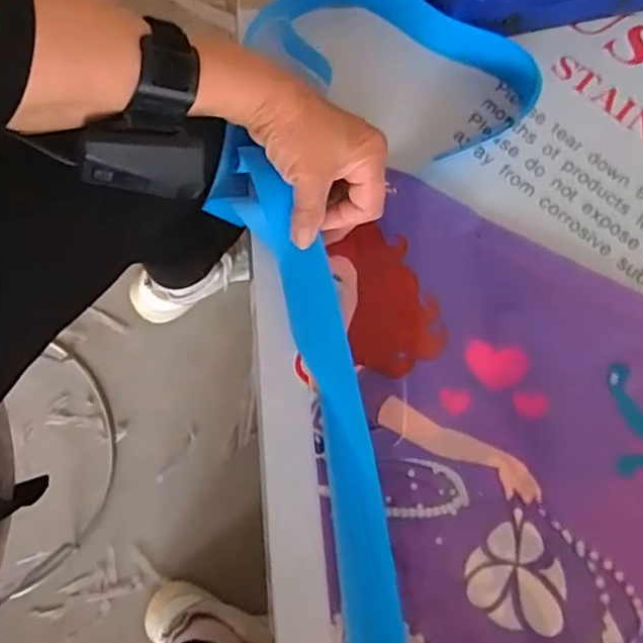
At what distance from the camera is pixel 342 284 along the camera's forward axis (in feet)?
1.536

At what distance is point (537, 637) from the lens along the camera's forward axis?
455 millimetres

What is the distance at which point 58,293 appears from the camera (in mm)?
410

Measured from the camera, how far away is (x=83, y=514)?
0.813 m

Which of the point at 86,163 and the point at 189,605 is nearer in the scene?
the point at 86,163

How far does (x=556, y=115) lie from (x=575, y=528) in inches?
11.81

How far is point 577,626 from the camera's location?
0.460 m

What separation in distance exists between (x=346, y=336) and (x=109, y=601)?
57.5 cm

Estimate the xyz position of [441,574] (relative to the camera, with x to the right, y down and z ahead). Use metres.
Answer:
(0.073, 0.160, 0.448)

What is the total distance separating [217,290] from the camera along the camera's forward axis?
2.807 ft

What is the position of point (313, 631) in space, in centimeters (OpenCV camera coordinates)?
(-0.9, 20.7, 46.2)

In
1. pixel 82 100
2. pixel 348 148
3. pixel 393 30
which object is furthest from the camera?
pixel 393 30

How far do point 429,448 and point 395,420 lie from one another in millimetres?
28

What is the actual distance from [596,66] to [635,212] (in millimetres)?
124

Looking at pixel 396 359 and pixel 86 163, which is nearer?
pixel 86 163

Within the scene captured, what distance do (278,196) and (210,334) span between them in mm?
464

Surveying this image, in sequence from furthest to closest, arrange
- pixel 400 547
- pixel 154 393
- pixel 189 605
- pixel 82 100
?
pixel 154 393
pixel 189 605
pixel 400 547
pixel 82 100

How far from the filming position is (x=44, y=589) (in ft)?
2.621

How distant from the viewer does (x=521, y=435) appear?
0.473m

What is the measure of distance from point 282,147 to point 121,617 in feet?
2.283

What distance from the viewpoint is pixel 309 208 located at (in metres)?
0.421

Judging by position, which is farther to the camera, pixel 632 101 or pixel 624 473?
pixel 632 101

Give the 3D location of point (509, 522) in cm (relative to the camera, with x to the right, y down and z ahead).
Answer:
(11.9, 13.0, 46.6)
